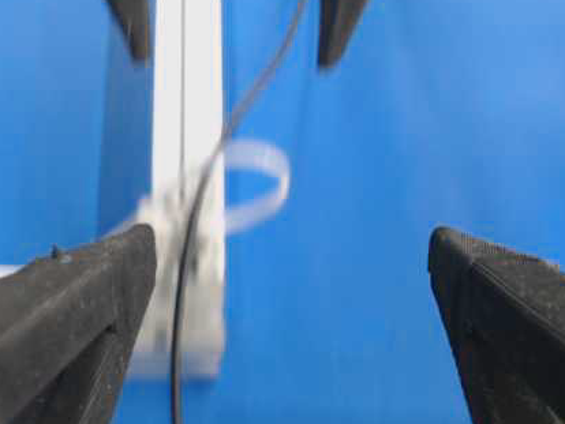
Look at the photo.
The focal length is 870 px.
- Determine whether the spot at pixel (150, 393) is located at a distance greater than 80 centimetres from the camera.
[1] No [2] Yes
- [1]
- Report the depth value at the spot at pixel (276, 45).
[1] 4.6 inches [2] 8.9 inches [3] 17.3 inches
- [3]
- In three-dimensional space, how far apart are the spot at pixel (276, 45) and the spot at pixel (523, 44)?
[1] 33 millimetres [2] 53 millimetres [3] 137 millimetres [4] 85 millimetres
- [3]
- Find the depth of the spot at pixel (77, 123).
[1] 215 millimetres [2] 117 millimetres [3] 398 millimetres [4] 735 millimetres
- [3]
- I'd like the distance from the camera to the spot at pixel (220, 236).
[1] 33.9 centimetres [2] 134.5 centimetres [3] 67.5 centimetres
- [1]
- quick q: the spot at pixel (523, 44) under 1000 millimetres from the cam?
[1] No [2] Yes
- [2]
